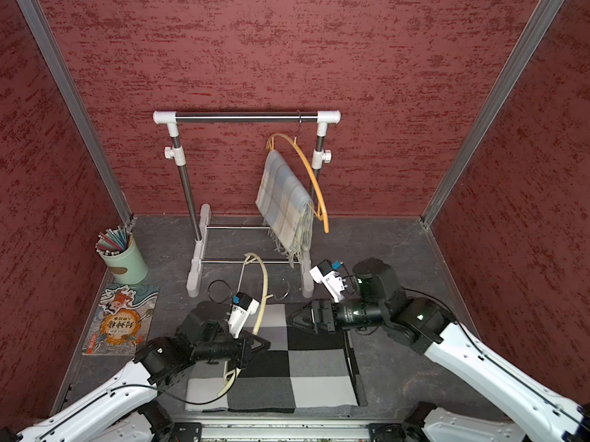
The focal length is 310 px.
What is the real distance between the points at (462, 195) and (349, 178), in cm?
37.9
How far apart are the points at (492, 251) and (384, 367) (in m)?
0.474
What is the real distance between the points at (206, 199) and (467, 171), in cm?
91.8
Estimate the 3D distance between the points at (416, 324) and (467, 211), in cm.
73.1
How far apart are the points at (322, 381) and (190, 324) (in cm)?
45.6
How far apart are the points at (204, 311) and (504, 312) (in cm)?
84.0
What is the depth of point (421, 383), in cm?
84.6
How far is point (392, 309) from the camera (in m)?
0.540
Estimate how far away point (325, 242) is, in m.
1.151
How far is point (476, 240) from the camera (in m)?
0.996
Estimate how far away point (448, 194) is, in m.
1.147
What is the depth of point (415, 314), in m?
0.512
